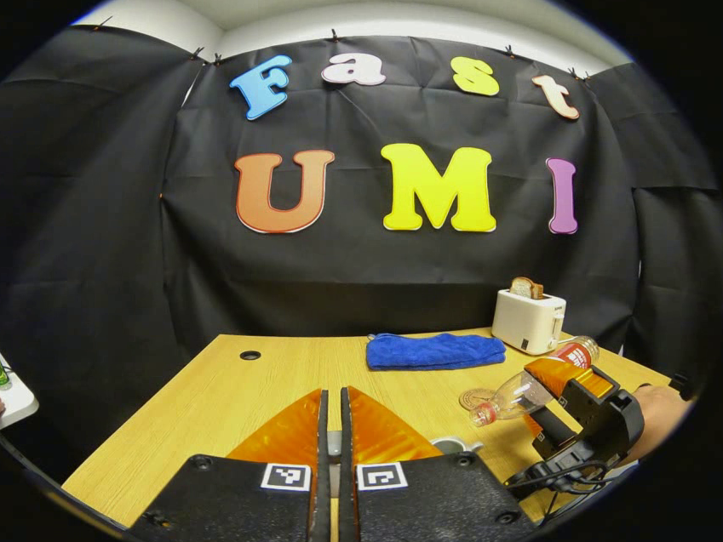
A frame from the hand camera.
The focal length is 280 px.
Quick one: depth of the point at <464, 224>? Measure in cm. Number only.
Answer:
73.7
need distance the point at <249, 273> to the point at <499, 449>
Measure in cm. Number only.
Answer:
74.8
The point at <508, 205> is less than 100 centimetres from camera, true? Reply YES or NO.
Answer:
YES.
